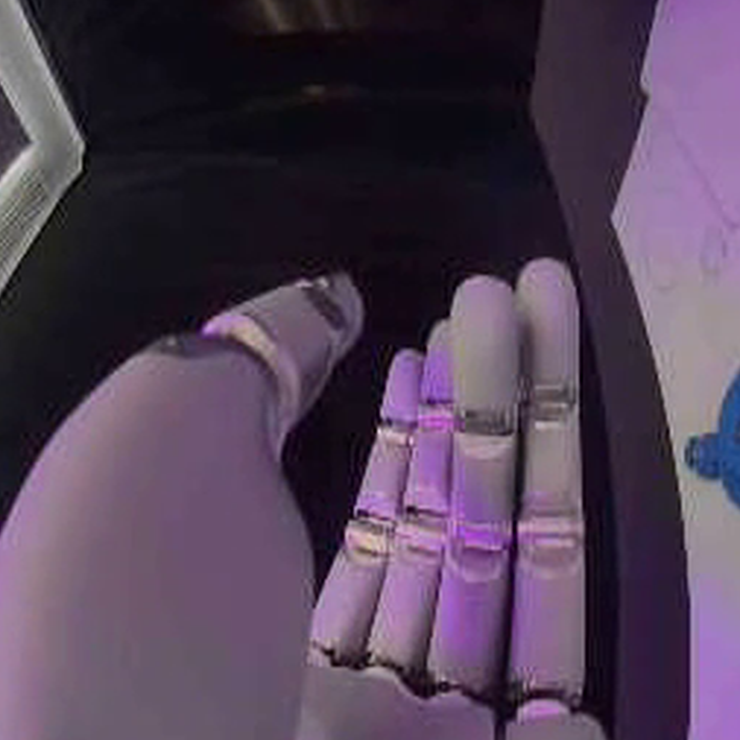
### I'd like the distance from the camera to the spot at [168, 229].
40.5 in.

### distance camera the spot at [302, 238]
35.8 in.

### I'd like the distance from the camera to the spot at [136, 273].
38.0 in.

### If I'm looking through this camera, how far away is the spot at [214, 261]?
36.5 in.

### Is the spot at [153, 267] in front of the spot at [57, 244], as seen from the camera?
Yes.

